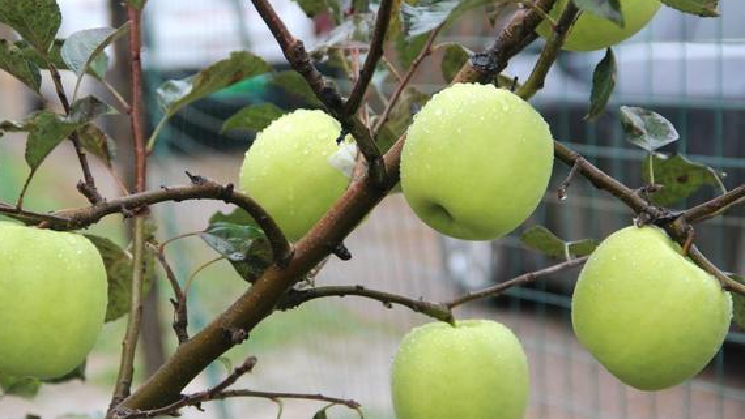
the apple on branch at x=26, y=298 depth from viewpoint - 0.802 meters
the small unripe apple at x=648, y=310 width across - 0.075 meters
the small unripe apple at x=648, y=310 camera range - 0.786 meters
range the small unripe apple at x=648, y=310 to the apple on branch at x=26, y=298 - 0.291 meters
